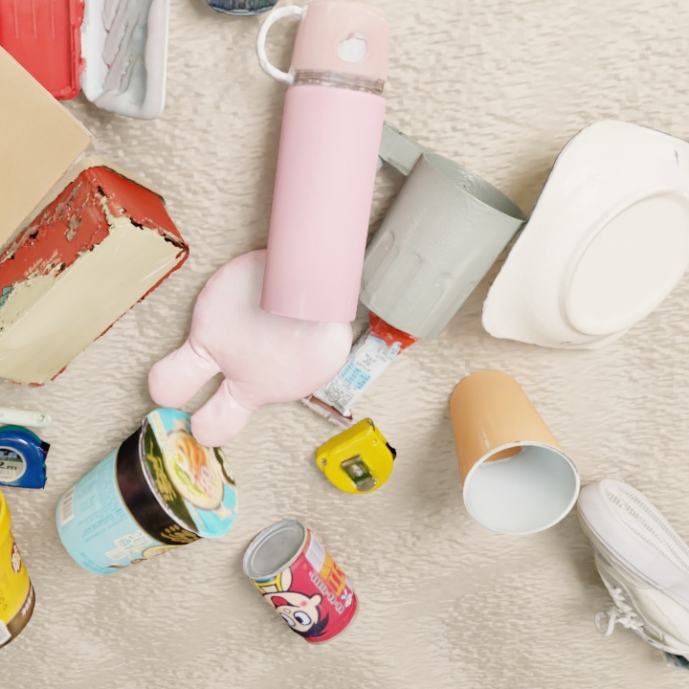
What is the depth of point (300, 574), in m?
0.723
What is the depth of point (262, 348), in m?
0.635
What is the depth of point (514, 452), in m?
0.612
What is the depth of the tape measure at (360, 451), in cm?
72.0
